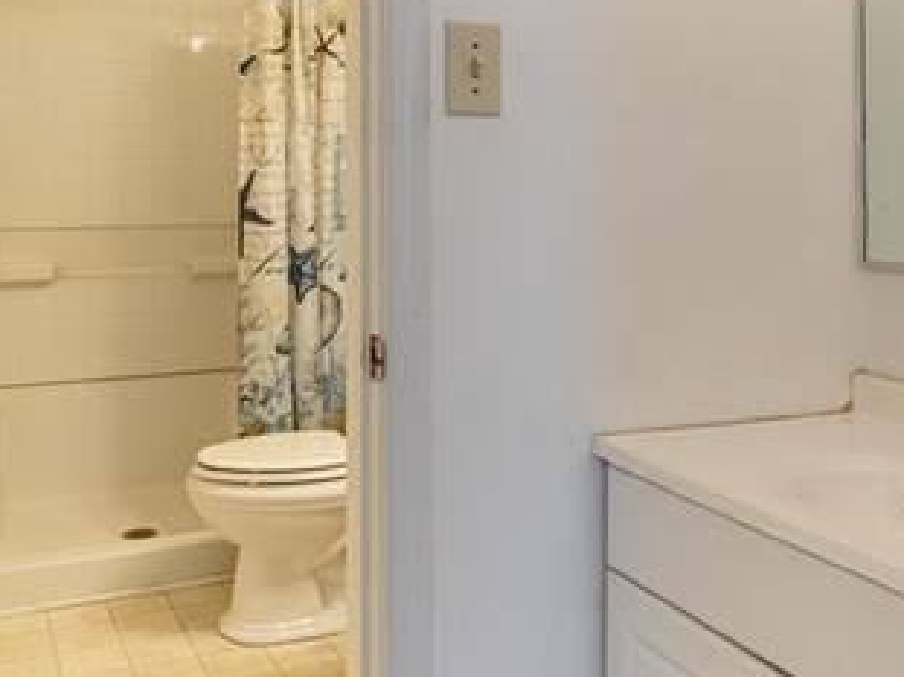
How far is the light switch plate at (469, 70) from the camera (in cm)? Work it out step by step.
Edges: (472, 22), (472, 118)
Actual size ≈ 12.7 cm
Apparent size = 118 - 22 = 96 px
Focal length ≈ 1030 px
Distance = focal length × actual size / apparent size = 1030 × 12.7 / 96 = 136.3 cm
